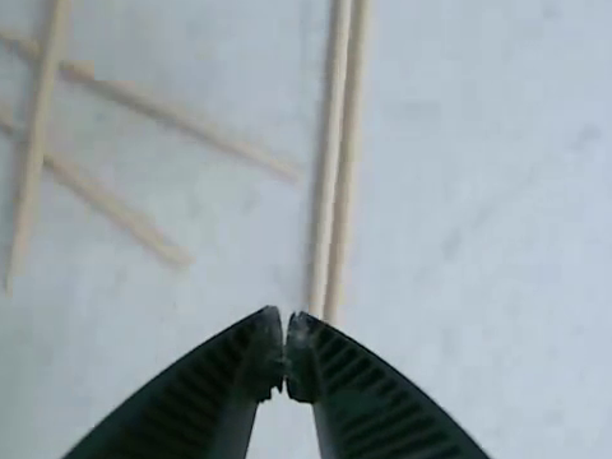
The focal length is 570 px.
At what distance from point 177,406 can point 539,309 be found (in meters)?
0.180

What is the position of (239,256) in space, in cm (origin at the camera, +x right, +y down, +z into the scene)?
(-2.6, 1.1, 22.2)

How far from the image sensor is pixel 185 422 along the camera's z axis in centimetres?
9.7

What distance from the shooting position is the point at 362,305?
0.227 meters

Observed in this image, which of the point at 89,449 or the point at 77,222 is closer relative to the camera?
the point at 89,449

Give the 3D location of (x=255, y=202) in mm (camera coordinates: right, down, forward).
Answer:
(-20, -11, 224)

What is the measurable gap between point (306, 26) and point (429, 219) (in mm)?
91

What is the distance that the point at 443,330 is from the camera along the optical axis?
23.1 cm

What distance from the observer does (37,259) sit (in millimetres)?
213

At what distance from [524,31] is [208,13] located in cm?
13.0

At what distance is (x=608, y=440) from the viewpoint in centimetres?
23.7

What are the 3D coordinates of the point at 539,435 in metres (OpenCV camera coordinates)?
(0.096, 0.085, 0.234)

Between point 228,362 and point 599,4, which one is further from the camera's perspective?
point 599,4

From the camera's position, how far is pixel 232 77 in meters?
0.225

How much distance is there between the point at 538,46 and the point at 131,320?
0.650 feet

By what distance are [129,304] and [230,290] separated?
3.8 centimetres

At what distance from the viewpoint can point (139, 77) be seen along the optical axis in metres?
0.221

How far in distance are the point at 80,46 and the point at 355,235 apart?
0.414 feet

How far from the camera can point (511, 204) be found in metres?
0.236

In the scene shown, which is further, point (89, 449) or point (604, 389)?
point (604, 389)

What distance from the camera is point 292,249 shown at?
0.224 metres
